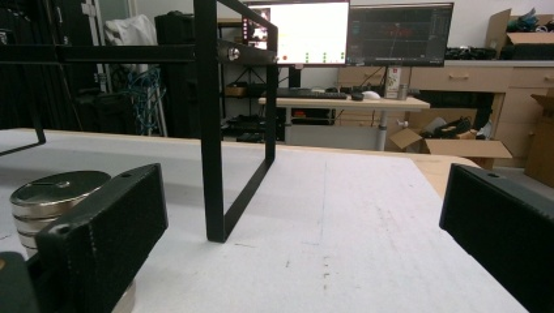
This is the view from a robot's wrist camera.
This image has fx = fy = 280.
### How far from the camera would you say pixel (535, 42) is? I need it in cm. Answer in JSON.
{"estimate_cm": 204.5}

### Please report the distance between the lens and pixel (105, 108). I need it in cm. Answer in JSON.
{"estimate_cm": 184.7}

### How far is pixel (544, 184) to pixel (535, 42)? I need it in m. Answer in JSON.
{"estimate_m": 1.032}

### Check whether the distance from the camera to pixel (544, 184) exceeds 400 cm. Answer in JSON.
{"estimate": false}

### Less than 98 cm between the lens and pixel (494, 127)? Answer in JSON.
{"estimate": false}

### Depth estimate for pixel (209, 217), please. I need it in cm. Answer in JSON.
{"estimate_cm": 21.6}

